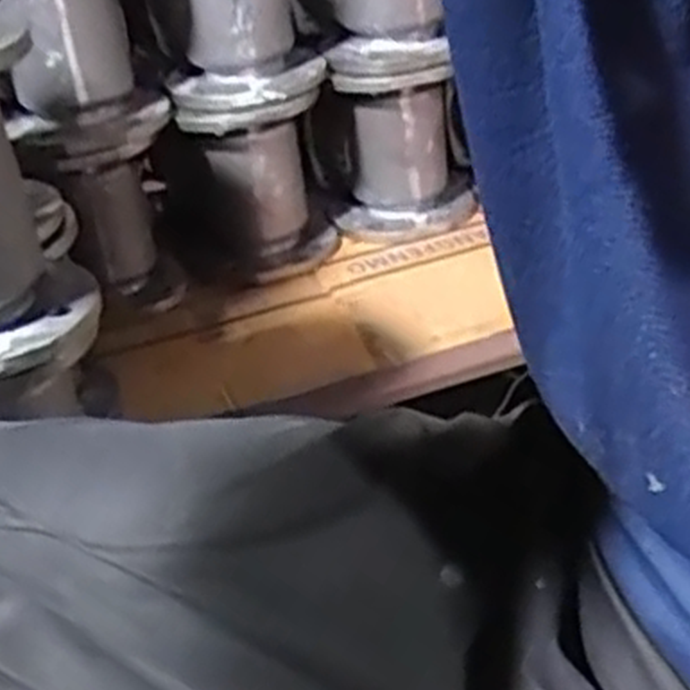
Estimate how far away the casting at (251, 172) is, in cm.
118.5
